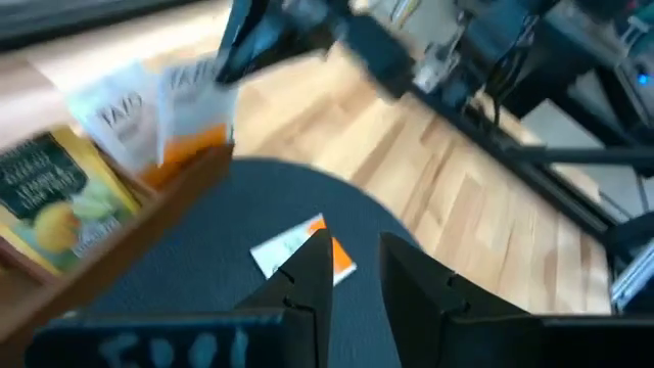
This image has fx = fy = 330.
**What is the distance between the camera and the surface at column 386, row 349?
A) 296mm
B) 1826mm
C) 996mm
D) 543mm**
A

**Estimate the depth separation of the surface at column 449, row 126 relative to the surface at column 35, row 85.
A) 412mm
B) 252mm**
B

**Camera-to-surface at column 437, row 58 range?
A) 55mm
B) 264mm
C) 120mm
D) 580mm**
D

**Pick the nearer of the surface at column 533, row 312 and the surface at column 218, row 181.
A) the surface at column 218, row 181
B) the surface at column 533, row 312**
A

